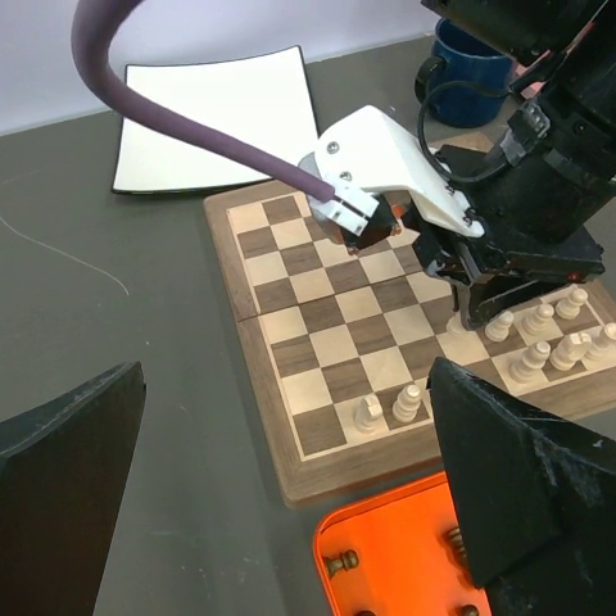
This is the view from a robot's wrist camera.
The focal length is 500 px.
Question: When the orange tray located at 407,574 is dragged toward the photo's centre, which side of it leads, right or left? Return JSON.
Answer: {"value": "left"}

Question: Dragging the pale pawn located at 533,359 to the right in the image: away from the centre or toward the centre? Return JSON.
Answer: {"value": "away from the centre"}

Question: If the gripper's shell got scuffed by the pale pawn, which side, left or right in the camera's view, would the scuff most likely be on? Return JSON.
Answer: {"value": "right"}

